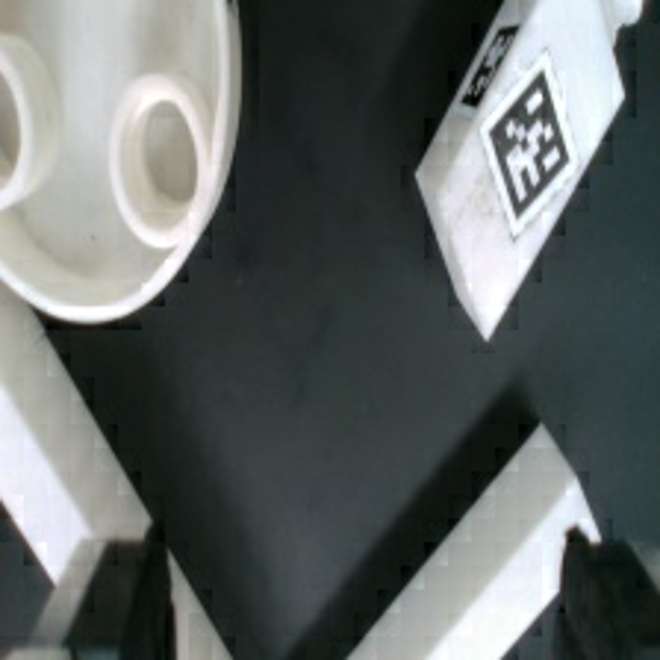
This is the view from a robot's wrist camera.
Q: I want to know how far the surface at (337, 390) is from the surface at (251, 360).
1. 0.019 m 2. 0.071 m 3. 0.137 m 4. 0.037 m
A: 4
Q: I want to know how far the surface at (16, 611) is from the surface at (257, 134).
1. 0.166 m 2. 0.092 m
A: 1
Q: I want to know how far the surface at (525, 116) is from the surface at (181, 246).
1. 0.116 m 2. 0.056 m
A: 1
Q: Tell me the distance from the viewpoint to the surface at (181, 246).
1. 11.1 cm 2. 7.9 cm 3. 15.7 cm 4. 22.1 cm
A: 3
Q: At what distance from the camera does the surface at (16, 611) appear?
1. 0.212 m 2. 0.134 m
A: 1
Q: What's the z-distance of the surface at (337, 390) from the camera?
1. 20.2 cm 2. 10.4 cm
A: 1
